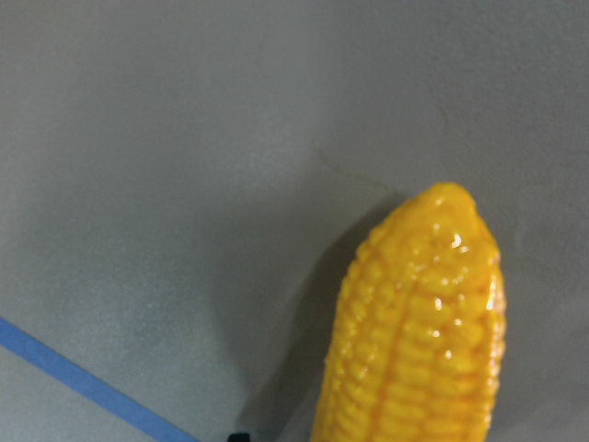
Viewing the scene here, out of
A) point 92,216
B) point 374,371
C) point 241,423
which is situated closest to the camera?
point 374,371

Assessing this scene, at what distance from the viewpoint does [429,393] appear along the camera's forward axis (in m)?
0.10

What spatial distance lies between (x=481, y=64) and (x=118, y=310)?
12.4cm

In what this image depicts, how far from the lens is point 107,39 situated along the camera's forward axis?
0.10 m

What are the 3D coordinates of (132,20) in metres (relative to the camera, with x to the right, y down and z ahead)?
(-0.039, -0.048, 0.103)

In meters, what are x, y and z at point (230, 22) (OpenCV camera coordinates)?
(-0.015, -0.047, 0.101)

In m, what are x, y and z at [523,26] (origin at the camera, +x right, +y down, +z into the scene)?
(0.053, -0.044, 0.097)

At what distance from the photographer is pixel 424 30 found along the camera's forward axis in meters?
0.10

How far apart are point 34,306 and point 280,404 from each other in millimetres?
86

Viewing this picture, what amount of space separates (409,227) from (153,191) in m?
0.07

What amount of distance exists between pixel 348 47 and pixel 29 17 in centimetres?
7.8

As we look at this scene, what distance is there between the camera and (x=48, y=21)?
10.4 cm

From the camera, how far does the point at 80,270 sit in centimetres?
13.0

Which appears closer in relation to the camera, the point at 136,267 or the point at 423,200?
the point at 423,200

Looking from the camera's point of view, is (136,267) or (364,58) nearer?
(364,58)

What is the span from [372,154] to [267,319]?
0.06 meters

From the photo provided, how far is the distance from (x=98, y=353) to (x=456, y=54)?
0.14 metres

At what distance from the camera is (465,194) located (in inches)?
4.03

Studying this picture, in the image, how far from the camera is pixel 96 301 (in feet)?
0.44

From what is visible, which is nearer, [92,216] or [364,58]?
[364,58]

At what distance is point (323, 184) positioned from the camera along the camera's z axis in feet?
0.37

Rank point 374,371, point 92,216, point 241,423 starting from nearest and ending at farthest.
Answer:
point 374,371, point 92,216, point 241,423

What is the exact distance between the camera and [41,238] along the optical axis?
0.417ft
